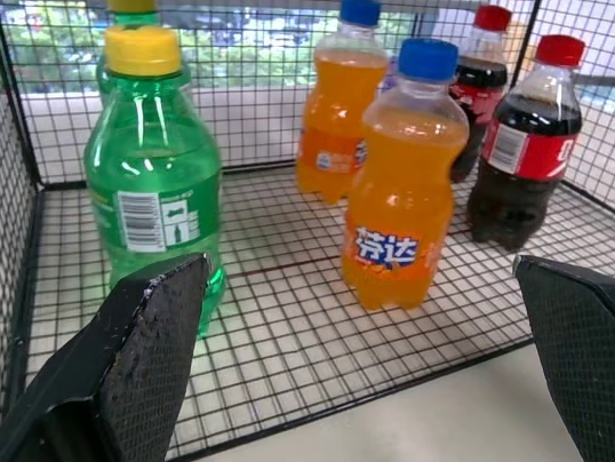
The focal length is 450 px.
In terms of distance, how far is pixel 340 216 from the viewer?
1.226ft

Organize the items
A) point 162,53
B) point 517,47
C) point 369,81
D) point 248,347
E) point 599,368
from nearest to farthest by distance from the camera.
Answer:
point 599,368 → point 162,53 → point 248,347 → point 369,81 → point 517,47

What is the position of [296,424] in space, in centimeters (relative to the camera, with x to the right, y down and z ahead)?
(-0.5, 9.4, 21.6)

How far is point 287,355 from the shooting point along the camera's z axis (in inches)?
9.91

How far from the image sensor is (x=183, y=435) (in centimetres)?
20.9

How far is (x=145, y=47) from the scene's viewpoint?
0.581ft

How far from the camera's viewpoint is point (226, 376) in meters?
0.237

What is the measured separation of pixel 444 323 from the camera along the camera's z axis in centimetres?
28.3

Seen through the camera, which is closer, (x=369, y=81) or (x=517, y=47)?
(x=369, y=81)

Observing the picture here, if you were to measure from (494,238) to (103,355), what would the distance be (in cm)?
33.6

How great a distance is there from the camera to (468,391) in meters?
0.240

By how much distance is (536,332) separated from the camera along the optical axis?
93mm

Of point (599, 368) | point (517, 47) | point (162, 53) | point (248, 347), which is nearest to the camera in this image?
point (599, 368)

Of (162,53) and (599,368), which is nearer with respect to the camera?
(599,368)

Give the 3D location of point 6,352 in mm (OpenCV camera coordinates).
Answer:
(-156, 63, 234)

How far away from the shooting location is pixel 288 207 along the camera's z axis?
377mm

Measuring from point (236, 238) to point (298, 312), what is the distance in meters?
0.086

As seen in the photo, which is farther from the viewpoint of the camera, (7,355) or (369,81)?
(369,81)

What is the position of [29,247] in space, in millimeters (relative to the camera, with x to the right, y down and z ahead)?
(-187, 11, 306)

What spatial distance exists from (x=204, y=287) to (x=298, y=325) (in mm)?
178

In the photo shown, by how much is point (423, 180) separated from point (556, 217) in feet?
0.764

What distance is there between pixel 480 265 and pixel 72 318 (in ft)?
0.908

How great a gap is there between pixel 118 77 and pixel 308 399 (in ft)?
0.566
